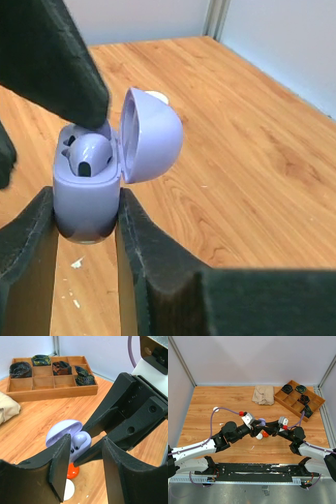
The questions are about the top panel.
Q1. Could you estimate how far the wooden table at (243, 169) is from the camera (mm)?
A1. Roughly 547mm from the viewpoint.

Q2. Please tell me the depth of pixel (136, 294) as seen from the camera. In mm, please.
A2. That's 77mm.

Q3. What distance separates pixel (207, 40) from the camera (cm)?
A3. Depth: 88.5cm.

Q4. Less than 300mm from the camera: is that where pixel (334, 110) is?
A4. No.

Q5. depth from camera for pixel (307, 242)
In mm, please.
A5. Roughly 464mm from the viewpoint.

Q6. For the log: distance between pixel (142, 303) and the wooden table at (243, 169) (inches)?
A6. That's roughly 19.2in.

